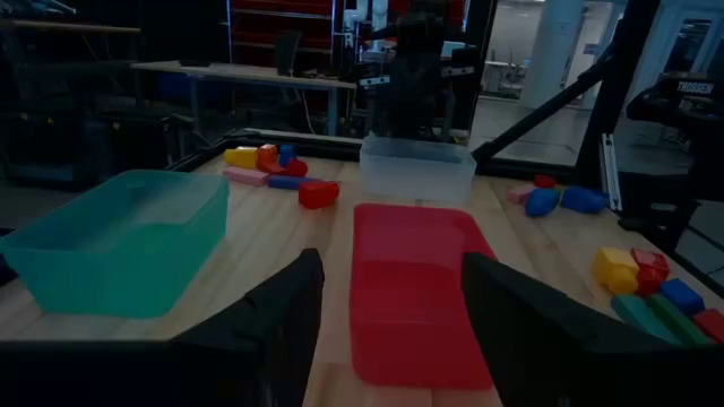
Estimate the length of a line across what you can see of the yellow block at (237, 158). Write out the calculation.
True size ≈ 5.6 cm
Opposite edges: (224, 158), (256, 158)
Apparent size = 256 − 224 = 32 px
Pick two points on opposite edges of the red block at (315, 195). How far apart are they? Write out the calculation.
True size ≈ 5.7 cm
Opposite edges: (299, 195), (337, 195)
Apparent size = 337 − 299 = 38 px
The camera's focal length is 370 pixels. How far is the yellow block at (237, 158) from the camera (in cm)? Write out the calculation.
Depth = focal length × true size ÷ apparent size = 370 × 5.6 ÷ 32 = 64.8 cm
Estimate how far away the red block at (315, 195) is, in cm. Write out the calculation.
Depth = focal length × true size ÷ apparent size = 370 × 5.7 ÷ 38 = 55.5 cm
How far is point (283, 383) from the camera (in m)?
0.07
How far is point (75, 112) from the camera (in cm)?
232.0
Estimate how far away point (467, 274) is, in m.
0.10
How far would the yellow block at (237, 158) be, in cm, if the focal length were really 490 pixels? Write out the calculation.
Depth = focal length × true size ÷ apparent size = 490 × 5.6 ÷ 32 = 85.8 cm
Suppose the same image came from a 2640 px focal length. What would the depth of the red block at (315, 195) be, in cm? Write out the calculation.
Depth = focal length × true size ÷ apparent size = 2640 × 5.7 ÷ 38 = 396.0 cm
